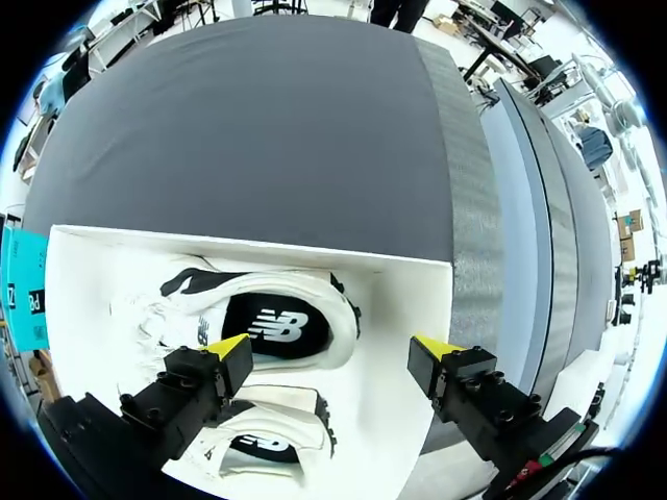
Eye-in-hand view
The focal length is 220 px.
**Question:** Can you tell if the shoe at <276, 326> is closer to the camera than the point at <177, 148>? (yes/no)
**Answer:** yes

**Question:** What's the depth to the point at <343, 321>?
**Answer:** 133 millimeters

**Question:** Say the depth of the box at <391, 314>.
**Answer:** 198 millimeters

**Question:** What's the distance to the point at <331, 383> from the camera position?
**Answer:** 234 millimeters

